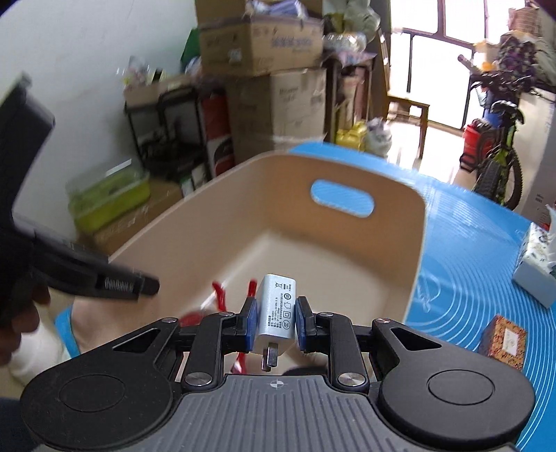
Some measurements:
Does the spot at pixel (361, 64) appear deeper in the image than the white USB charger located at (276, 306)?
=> yep
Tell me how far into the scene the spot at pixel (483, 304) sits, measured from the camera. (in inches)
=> 9.9 inches
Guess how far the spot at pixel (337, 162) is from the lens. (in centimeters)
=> 27.9 centimeters
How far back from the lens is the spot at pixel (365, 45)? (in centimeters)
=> 121.4 centimeters
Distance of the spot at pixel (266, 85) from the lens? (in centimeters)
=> 79.8 centimeters
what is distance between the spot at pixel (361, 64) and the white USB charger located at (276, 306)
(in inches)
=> 71.3 inches
